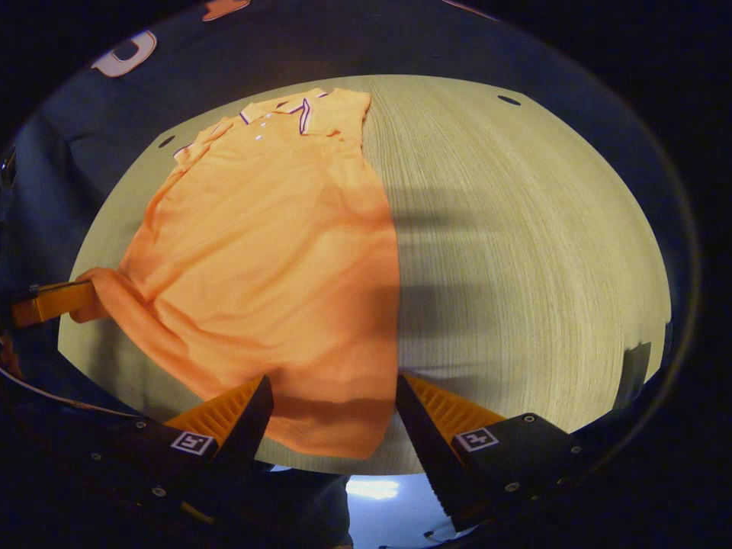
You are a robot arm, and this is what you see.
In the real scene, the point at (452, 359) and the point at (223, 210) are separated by 24.3 centimetres, point to point.
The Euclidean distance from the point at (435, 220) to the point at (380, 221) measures 4.3 centimetres.
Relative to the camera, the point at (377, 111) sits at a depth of 27.4 centimetres.
